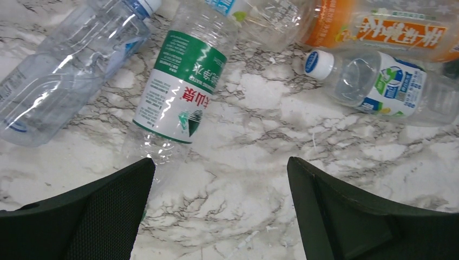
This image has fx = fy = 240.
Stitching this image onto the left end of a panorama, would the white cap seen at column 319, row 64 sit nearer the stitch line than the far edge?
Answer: Yes
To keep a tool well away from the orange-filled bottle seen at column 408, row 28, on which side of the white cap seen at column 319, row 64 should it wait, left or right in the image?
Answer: Left
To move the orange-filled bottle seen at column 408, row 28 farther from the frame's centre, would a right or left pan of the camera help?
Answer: Left
